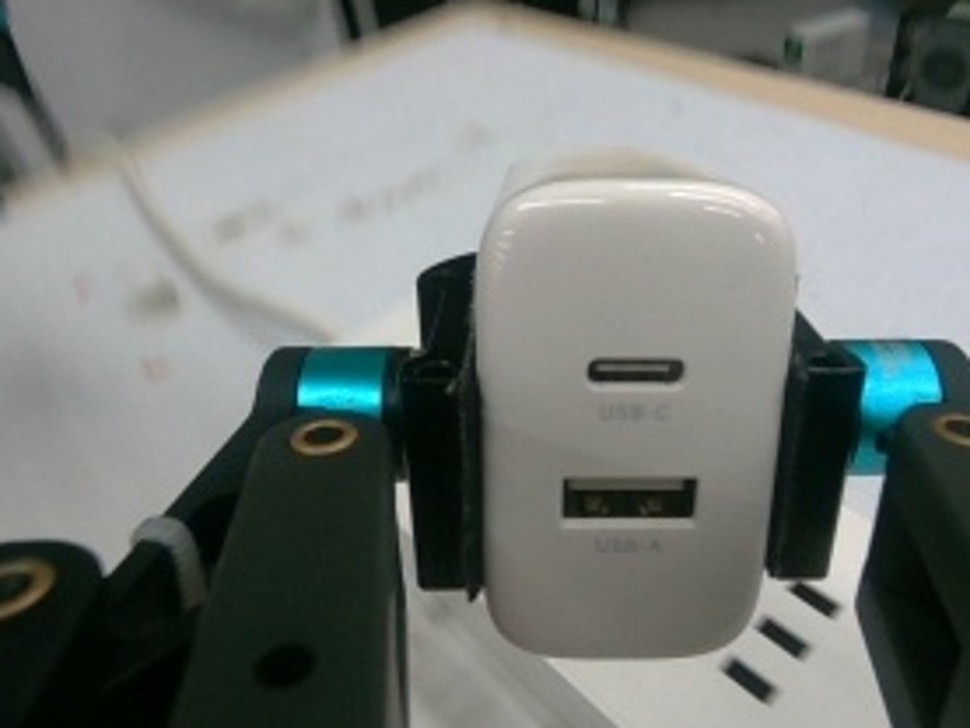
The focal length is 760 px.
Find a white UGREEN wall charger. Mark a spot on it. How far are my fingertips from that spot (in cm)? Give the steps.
Where the fingertips would meet: at (598, 400), depth: about 11.2 cm
White UGREEN wall charger: at (635, 292), depth: about 7.4 cm
Ahead = object depth - fingertip depth = 7.4 - 11.2 = -3.8 cm
Right of the fingertips: about 0.1 cm
Down from the fingertips: about -1.3 cm
Total distance = sqrt(ahead^2 + right^2 + down^2) = sqrt((-3.8)^2 + 0.1^2 + (-1.3)^2) = 4.0 cm
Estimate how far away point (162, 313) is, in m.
0.371
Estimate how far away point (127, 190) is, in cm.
47.5
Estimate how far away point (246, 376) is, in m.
0.326
